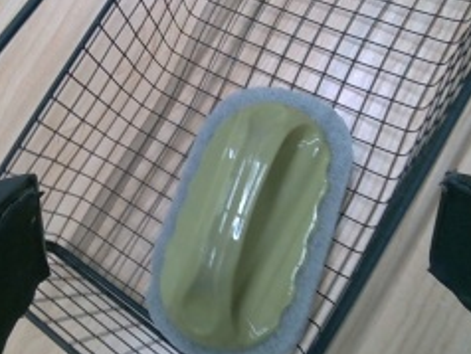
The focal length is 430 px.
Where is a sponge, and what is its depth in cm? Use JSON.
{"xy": [244, 242], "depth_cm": 18.1}
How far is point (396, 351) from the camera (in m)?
0.19
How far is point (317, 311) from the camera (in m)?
0.21
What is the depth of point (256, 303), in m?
0.18
